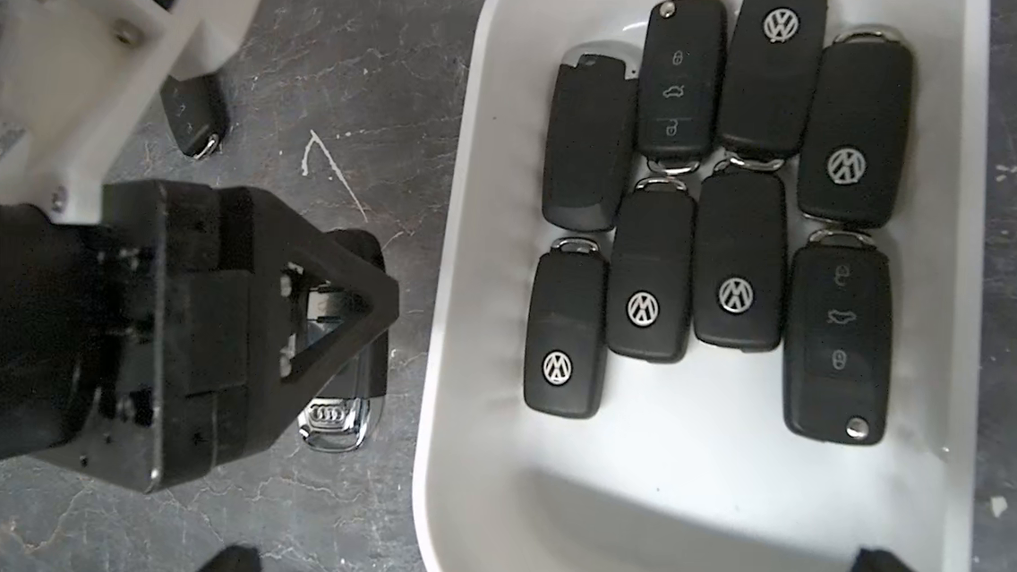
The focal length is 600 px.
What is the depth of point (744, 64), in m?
0.233
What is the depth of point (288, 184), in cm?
35.0
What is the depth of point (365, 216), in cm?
32.3
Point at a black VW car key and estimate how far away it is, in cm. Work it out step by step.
Location: (741, 213)
Edge pixels: (734, 347), (745, 170)
Apparent span = √((745 - 734)² + (347 - 170)²) = 177 px
Physical span ≈ 6.2 cm
Distance = focal length · physical span / apparent span = 600 · 6.2 / 177 = 21.0 cm
